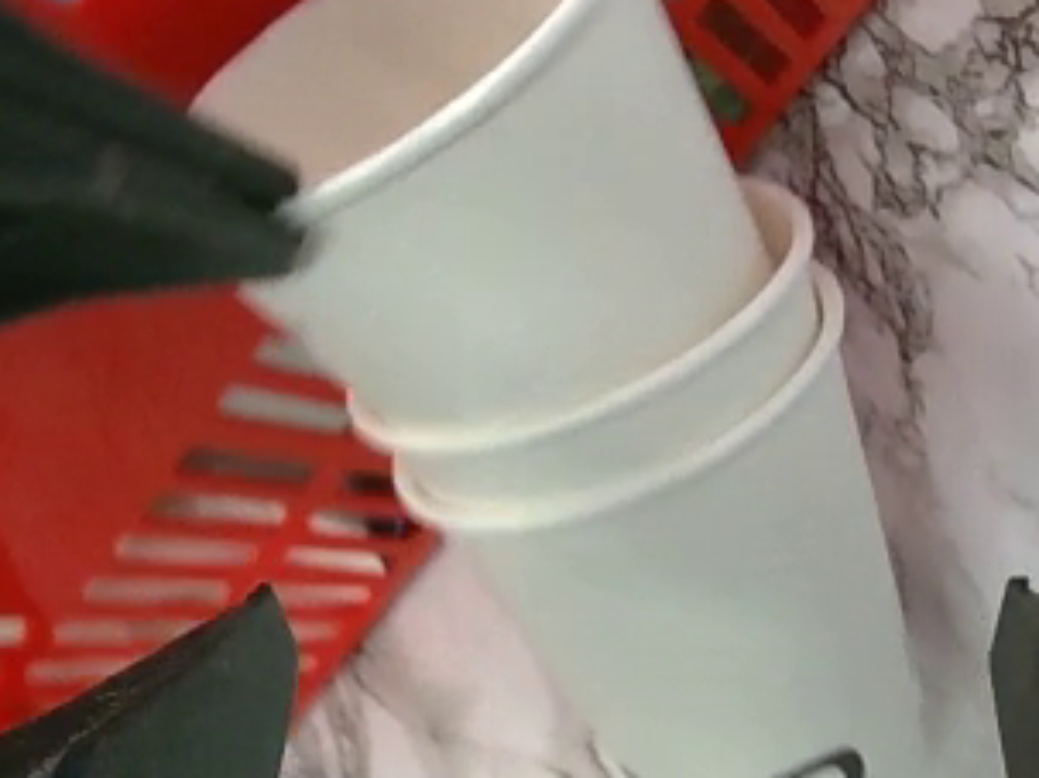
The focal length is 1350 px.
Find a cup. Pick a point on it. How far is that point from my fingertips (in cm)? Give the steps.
Where the fingertips would meet: at (636, 641), depth ≈ 14.9 cm
Cup: at (526, 217), depth ≈ 18.6 cm
Ahead = object depth − fingertip depth = 18.6 − 14.9 = 3.7 cm
Right of the fingertips ≈ -1.7 cm
Down from the fingertips ≈ -5.4 cm
Straight-line distance = √(ahead² + right² + down²) = √(3.7² + (-1.7)² + (-5.4)²) = 6.8 cm
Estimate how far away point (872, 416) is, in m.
0.337
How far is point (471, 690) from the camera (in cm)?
39.9
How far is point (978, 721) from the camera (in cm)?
30.5
